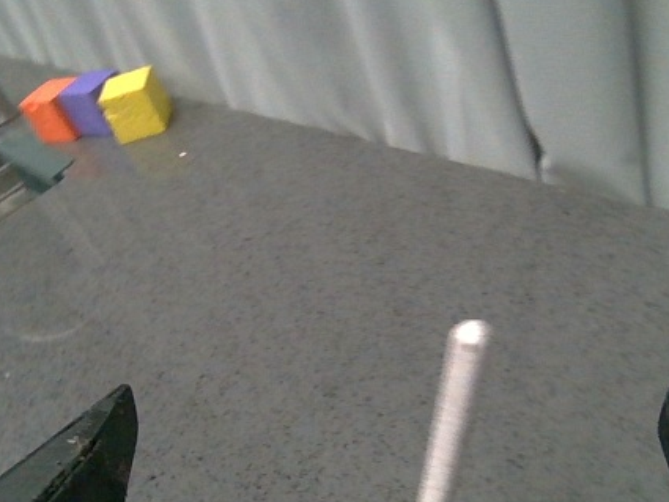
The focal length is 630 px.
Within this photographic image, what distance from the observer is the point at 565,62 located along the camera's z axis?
40.3 cm

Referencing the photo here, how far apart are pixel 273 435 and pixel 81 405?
161mm

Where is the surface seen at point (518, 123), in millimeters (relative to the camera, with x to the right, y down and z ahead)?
(139, -96, 475)

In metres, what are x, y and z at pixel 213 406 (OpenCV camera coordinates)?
(-0.081, 0.104, 0.415)

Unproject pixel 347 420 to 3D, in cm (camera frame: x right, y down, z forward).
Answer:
(0.8, 10.3, 37.7)

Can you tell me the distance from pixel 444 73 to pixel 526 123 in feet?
0.262

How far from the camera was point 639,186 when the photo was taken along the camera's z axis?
450 mm

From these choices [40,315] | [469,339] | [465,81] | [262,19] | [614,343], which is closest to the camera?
[469,339]

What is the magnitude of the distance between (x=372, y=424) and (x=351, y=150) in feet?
1.024

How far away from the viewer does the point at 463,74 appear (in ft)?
1.592

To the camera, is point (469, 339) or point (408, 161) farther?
point (408, 161)

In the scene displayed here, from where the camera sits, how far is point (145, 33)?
0.784 metres

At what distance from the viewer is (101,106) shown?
739 millimetres

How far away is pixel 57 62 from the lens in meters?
1.055

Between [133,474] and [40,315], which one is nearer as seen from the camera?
[133,474]

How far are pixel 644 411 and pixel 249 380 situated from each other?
24.2 cm

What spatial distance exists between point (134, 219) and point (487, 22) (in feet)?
1.264

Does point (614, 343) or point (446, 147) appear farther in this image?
point (446, 147)

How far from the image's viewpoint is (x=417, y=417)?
0.366m

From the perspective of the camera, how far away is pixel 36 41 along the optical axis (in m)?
1.065

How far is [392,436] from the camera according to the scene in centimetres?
36.0

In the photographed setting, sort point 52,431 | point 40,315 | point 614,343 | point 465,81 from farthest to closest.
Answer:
point 40,315, point 465,81, point 52,431, point 614,343

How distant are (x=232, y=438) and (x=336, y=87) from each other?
351 millimetres
